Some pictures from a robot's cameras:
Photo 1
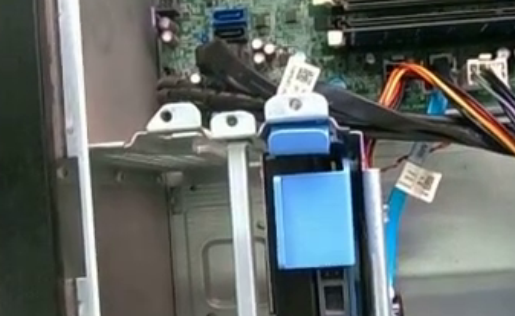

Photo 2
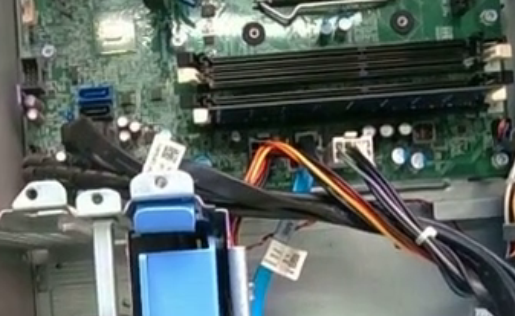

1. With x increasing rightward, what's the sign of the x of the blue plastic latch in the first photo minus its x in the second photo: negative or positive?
Positive
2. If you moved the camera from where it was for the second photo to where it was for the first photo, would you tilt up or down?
Down
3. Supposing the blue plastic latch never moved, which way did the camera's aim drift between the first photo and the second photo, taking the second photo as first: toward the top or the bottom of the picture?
The bottom
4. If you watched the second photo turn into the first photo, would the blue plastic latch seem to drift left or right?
Right
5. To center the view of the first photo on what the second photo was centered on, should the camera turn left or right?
Right
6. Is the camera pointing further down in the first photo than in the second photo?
Yes
